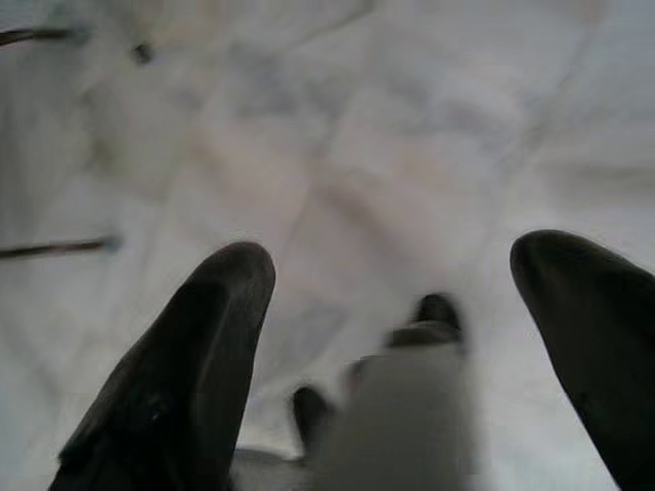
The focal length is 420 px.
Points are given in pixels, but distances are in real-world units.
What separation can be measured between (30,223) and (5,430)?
1.510 ft

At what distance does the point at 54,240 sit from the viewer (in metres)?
0.906

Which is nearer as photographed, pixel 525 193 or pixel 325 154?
pixel 525 193

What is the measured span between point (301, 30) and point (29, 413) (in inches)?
39.21

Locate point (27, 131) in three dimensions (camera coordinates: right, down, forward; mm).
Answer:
(-703, -253, 959)

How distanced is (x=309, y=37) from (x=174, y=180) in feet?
1.287

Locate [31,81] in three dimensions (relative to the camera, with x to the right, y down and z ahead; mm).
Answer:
(-700, -374, 969)

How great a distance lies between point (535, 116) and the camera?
58.7 centimetres

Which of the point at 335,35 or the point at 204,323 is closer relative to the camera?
the point at 204,323

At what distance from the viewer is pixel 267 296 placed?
10.1 centimetres

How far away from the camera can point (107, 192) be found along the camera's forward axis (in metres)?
0.872

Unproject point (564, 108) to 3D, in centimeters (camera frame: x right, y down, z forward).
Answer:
(33.3, -18.4, 57.6)

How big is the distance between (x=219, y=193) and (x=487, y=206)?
0.498 metres

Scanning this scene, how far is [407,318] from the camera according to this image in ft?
2.026

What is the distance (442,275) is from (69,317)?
0.781 metres

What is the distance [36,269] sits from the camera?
3.017 feet

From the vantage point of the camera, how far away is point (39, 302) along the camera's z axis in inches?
35.76

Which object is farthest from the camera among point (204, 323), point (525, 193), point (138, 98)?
point (138, 98)

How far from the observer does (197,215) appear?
2.694ft

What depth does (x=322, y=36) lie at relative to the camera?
2.630ft

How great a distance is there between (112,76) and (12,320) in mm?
595

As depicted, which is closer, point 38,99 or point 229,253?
point 229,253

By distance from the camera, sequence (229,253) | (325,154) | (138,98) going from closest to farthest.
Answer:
1. (229,253)
2. (325,154)
3. (138,98)
